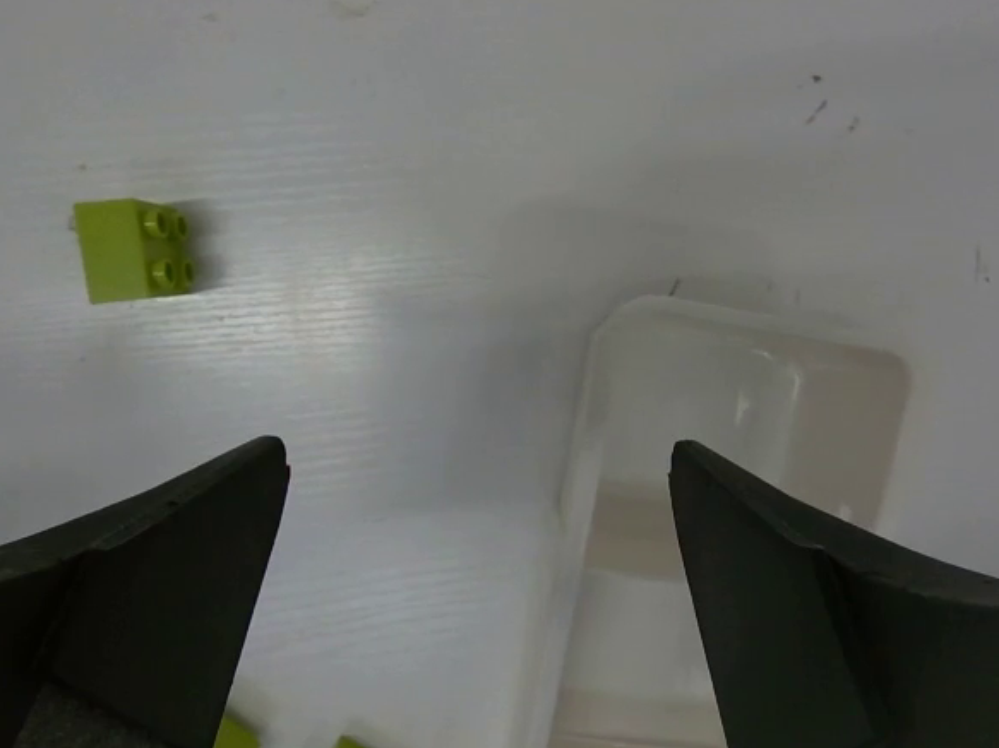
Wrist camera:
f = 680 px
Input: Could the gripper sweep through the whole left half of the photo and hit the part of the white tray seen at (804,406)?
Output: No.
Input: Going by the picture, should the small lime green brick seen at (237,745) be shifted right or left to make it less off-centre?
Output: Right.
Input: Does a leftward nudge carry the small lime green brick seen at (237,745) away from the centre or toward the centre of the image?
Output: Away from the centre.
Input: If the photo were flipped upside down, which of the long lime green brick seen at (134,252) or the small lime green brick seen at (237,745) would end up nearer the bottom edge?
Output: The long lime green brick.
